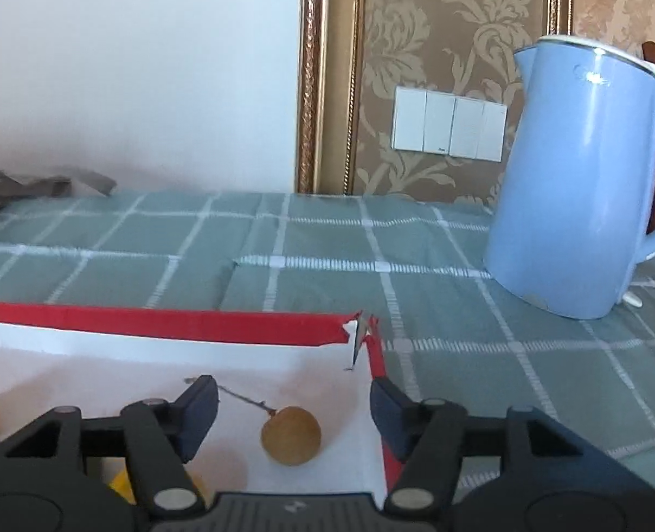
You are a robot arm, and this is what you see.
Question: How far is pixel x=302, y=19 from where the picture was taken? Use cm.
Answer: 45.5

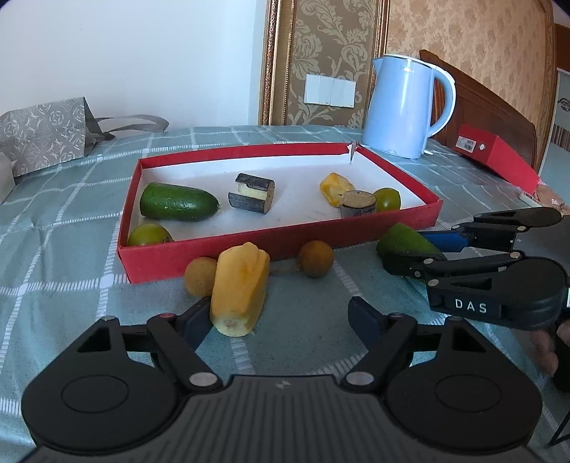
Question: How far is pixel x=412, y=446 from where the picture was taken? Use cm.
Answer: 3.5

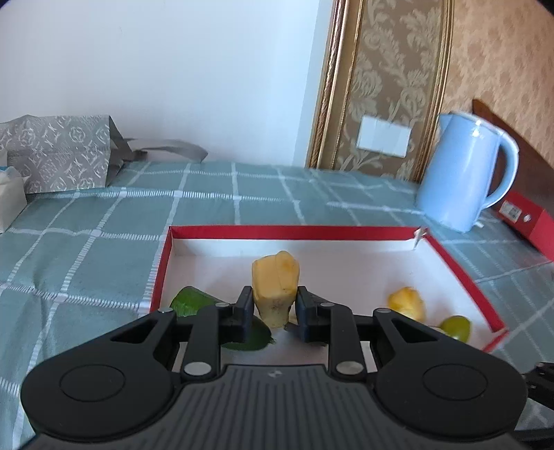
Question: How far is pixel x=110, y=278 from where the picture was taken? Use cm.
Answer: 21.0

